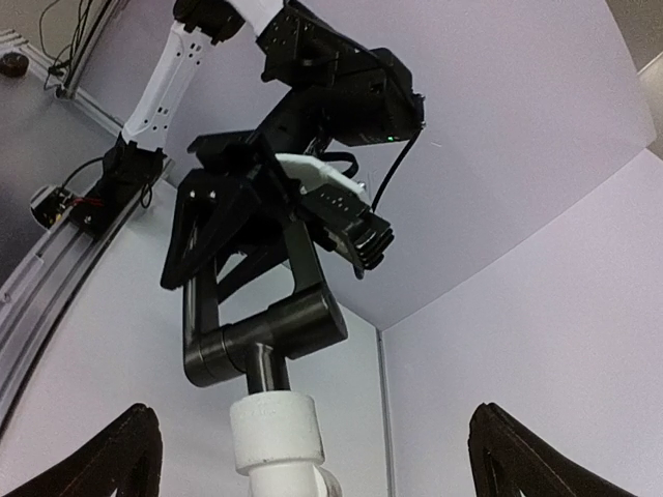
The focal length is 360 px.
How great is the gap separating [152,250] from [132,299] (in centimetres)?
11.8

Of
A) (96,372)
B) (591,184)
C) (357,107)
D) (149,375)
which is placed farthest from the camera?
(591,184)

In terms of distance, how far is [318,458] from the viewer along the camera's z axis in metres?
0.121

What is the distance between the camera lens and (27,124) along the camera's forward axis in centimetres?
48.3

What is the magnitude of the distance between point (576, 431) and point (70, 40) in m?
1.272

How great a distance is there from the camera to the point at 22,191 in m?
0.427

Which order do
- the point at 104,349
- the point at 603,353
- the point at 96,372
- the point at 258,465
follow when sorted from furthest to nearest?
1. the point at 603,353
2. the point at 104,349
3. the point at 96,372
4. the point at 258,465

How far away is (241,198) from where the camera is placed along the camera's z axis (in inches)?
7.91

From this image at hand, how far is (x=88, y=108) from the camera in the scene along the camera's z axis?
623 mm

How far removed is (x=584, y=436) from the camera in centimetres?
46.8

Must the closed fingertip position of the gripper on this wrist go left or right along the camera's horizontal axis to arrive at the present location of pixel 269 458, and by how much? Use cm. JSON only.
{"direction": "left", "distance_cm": 2.2}

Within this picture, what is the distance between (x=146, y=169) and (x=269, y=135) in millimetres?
344

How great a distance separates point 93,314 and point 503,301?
0.853 meters

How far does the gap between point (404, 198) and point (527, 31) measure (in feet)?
1.486

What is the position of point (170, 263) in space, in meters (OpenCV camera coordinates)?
(-0.094, 0.009, 0.205)

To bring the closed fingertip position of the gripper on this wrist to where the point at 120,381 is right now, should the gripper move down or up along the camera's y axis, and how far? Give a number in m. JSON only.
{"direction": "down", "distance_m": 0.133}

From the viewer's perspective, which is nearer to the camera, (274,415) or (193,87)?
(274,415)

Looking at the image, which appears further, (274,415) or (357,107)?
(357,107)

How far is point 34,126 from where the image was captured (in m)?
0.496

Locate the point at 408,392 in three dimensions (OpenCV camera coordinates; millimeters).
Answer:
(217, 367, 847)

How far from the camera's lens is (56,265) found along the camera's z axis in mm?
424

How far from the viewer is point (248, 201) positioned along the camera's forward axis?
0.669 feet

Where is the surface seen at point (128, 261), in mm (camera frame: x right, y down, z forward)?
(-330, 20, 545)

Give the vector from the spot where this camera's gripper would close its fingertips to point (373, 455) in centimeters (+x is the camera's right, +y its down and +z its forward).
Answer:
(10.6, 39.9, 59.6)

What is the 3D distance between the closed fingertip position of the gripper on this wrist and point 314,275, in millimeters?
87

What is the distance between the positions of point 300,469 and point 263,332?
65mm

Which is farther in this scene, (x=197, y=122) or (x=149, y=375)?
(x=197, y=122)
